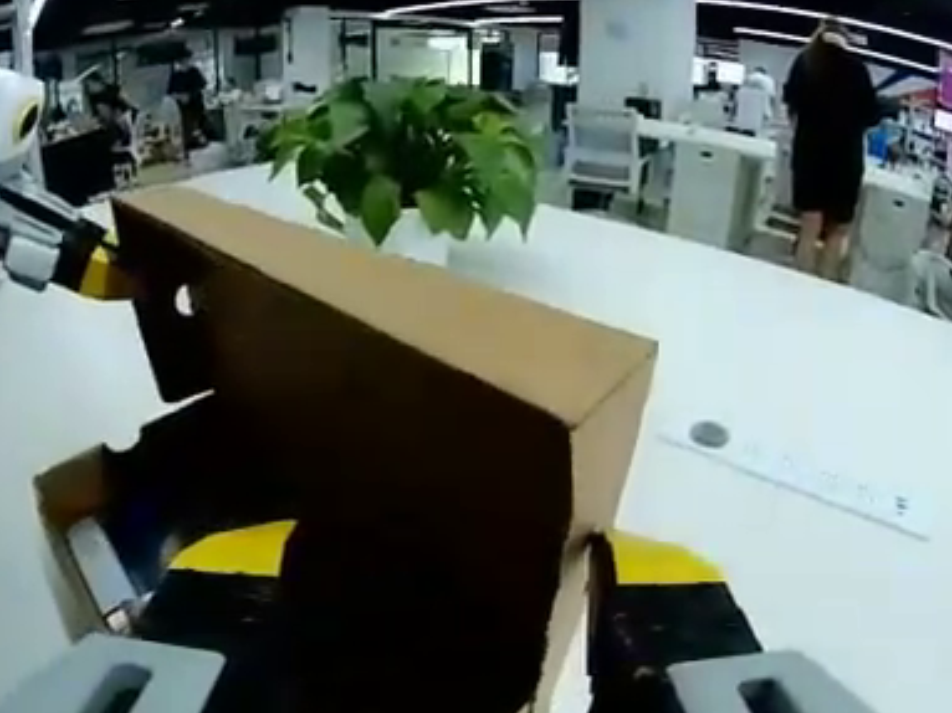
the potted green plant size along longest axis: 36.3 centimeters.
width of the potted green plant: 16.6 centimeters.
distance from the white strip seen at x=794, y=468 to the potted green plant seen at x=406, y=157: 53.5 centimeters.
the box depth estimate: 27.0 centimeters.
